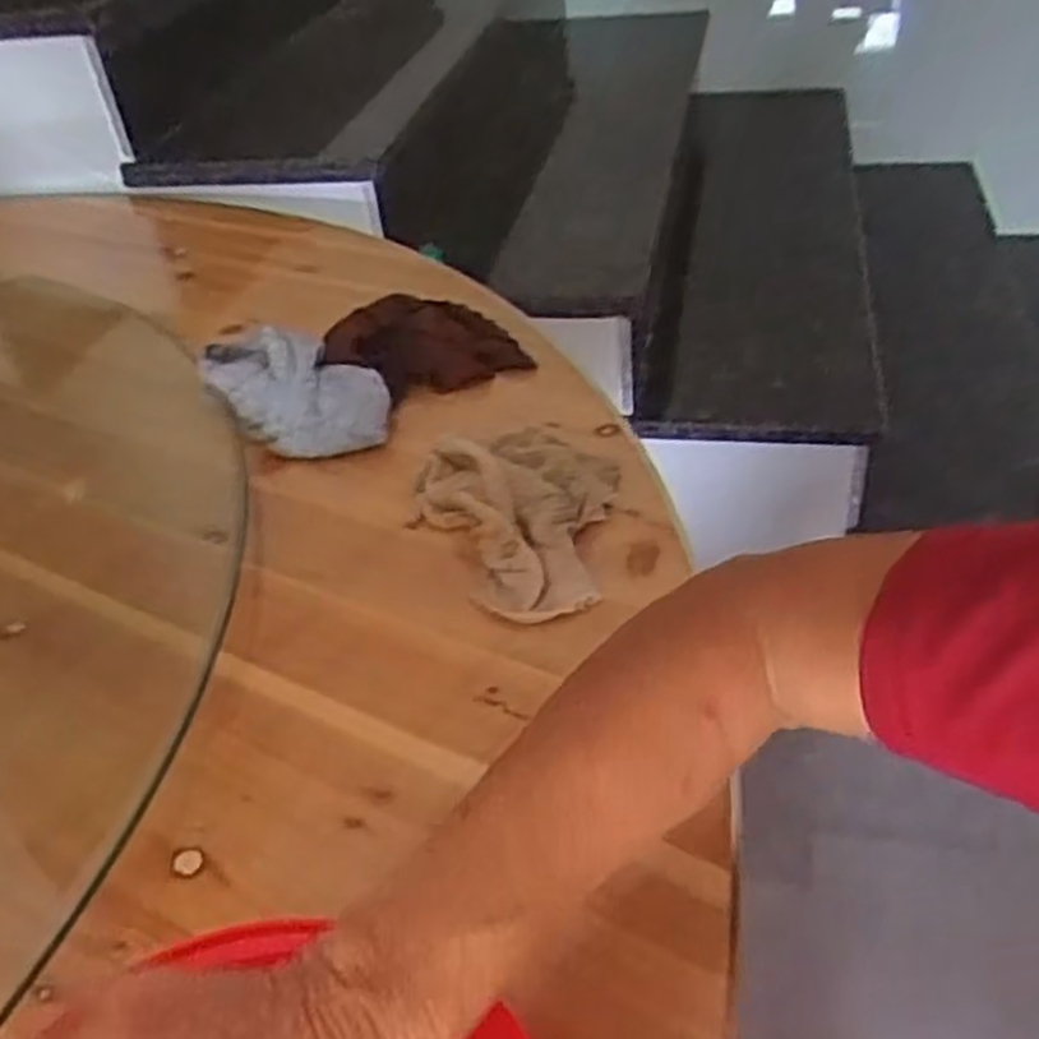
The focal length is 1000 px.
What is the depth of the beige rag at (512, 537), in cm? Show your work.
Edges: (414, 489), (618, 489)
Actual size ≈ 11.9 cm
Size in pixels = 618 - 414 = 204 px
Distance from the camera = focal length * actual size / size in pixels = 1000 * 11.9 / 204 = 58.3 cm
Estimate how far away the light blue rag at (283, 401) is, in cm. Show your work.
Edges: (205, 347), (384, 442)
Actual size ≈ 14.0 cm
Size in pixels = sqrt((384 - 205)^2 + (442 - 347)^2) = 203 px
Distance from the camera = focal length * actual size / size in pixels = 1000 * 14.0 / 203 = 69.0 cm
